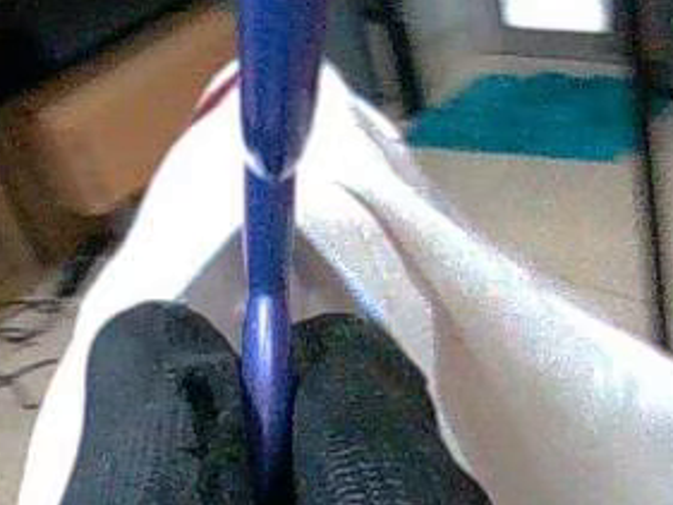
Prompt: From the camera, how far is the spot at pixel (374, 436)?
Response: About 7.0 cm.

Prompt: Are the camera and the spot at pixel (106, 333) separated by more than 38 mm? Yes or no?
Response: Yes.

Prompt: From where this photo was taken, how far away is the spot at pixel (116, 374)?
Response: About 7.6 cm.

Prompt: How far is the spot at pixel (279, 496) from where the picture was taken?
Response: About 7.4 cm.

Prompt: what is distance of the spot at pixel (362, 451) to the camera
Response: About 6.9 cm.

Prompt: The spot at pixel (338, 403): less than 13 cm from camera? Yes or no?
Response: Yes.

